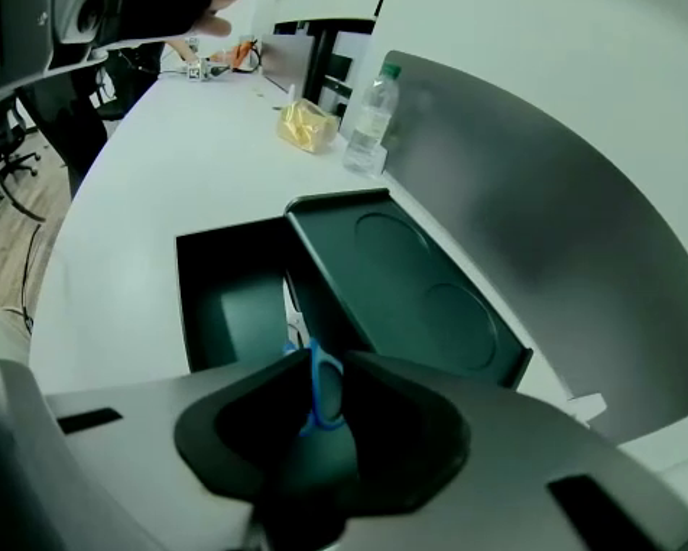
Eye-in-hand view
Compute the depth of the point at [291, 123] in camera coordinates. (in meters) 0.420 meters.
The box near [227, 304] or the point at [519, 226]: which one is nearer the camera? The box near [227, 304].
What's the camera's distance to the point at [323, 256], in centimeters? 18.3 centimeters.
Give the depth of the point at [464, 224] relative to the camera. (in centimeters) 34.4 centimeters.
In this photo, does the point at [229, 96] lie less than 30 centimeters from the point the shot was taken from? No.
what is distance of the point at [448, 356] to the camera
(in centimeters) 16.3 centimeters.
